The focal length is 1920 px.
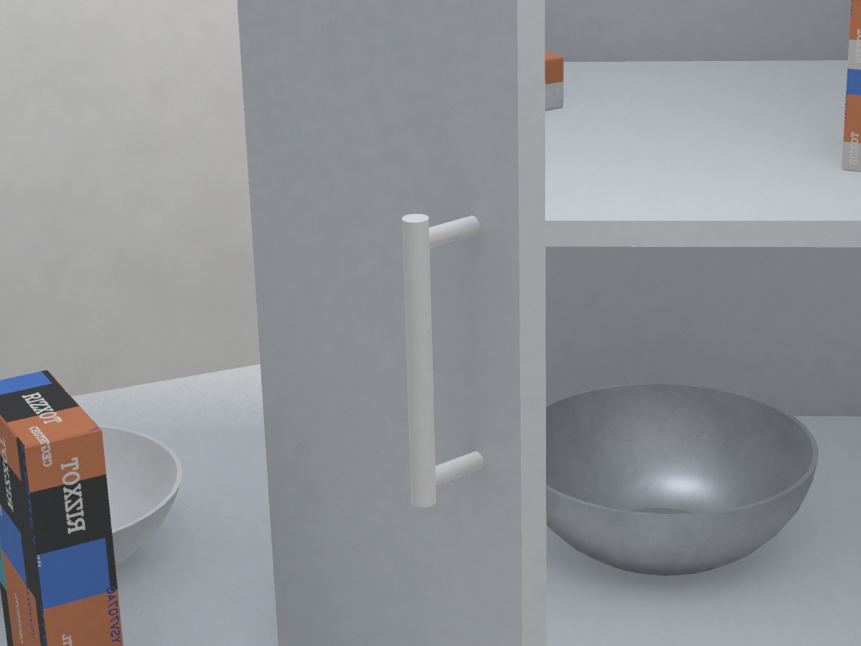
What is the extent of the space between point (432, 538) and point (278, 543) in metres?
0.146

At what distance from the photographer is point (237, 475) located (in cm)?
127.0

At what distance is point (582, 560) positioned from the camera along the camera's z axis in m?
1.127

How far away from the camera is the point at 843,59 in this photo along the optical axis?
120.7 centimetres

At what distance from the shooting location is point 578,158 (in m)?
1.032

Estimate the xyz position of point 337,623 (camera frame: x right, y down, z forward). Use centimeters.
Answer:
(-4.7, 15.2, 97.3)

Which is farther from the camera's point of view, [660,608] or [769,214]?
[660,608]

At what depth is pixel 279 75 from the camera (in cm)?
88.6

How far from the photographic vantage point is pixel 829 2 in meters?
1.194

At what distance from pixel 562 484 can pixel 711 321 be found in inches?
7.21

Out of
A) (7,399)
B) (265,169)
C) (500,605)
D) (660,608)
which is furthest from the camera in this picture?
(660,608)

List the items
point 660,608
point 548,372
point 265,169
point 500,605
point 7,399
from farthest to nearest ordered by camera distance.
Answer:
point 548,372 > point 660,608 > point 7,399 > point 265,169 > point 500,605

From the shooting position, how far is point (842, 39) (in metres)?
1.203

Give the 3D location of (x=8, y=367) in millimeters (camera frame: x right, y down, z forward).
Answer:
(-356, 38, 1626)

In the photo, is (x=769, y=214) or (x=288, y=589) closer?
(x=769, y=214)

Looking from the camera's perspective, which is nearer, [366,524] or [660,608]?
[366,524]

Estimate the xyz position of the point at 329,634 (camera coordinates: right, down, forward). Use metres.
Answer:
(-0.051, 0.159, 0.983)

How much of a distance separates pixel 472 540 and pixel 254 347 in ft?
2.849

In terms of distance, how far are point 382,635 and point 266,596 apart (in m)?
0.198

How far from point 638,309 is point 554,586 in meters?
0.251

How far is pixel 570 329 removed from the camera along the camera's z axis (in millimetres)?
1290

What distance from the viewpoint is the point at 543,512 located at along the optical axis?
2.719ft

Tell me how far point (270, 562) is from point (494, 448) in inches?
14.61
